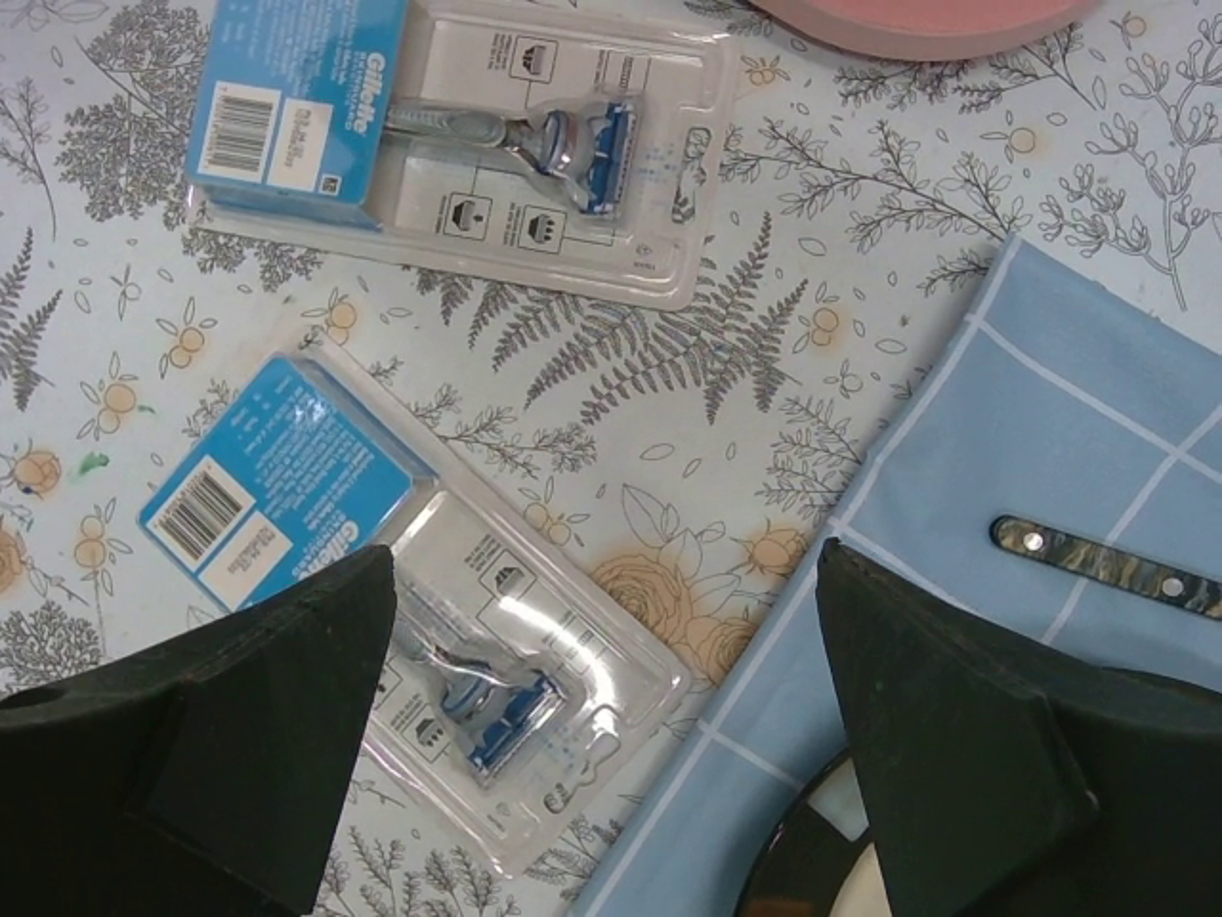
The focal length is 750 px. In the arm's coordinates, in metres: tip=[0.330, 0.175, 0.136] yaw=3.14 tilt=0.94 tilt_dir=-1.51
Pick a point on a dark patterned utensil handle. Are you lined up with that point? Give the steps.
Dark patterned utensil handle: pixel (1186, 591)
Where the gripper would land, going straight down: (637, 543)
Offset right in the picture: about 0.181 m
Offset up in the picture: about -0.015 m
Picture right, in the arm's axes = (cos(yaw), sin(yaw)) = (cos(3.14), sin(3.14)) = (-1.000, 0.002)
Picture up, in the arm's axes = (-sin(yaw), cos(yaw)) = (-0.002, -1.000)
Move = offset right * picture right + offset up * picture up = 0.181 * (-1.000, 0.002) + (-0.015) * (-0.002, -1.000) = (-0.181, 0.015) m
Goal = tip + move = (0.330, 0.175) + (-0.181, 0.015) = (0.149, 0.190) m
Length of the move = sqrt((-0.181)^2 + 0.015^2) = 0.182 m
Lined up (within 0.02 m)? 0.182 >= 0.02, so no
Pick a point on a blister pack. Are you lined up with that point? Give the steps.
Blister pack: pixel (524, 686)
Where the gripper would land, going straight down: (637, 543)
Offset right in the picture: about -0.040 m
Offset up in the picture: about -0.050 m
Picture right, in the arm's axes = (cos(yaw), sin(yaw)) = (cos(3.14), sin(3.14)) = (-1.000, 0.002)
Picture up, in the arm's axes = (-sin(yaw), cos(yaw)) = (-0.002, -1.000)
Move = offset right * picture right + offset up * picture up = -0.040 * (-1.000, 0.002) + (-0.050) * (-0.002, -1.000) = (0.040, 0.050) m
Goal = tip + move = (0.330, 0.175) + (0.040, 0.050) = (0.370, 0.225) m
Length of the move = sqrt(0.040^2 + 0.050^2) = 0.064 m
Lined up (within 0.02 m)? 0.064 >= 0.02, so no
